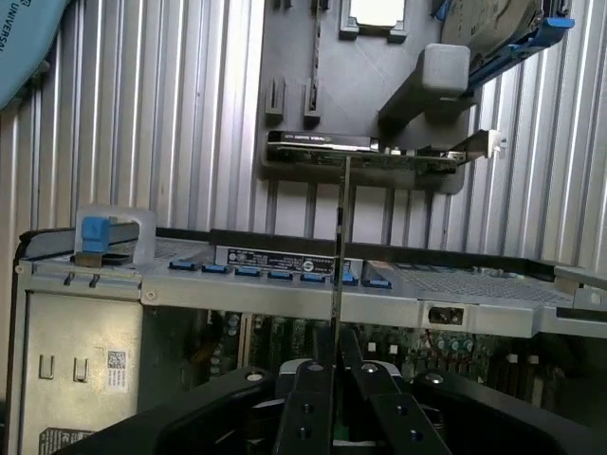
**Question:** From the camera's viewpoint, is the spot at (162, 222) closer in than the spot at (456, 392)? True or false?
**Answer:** False

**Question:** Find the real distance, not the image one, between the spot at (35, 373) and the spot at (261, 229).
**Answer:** 0.216 m

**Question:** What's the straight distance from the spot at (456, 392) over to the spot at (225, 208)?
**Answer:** 0.310 m

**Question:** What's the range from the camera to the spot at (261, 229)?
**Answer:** 0.376 m

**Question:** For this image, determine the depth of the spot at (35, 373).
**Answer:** 0.213 m

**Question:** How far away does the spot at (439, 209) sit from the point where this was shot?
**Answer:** 0.378 m

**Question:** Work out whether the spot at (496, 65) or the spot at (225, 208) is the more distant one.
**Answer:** The spot at (225, 208)

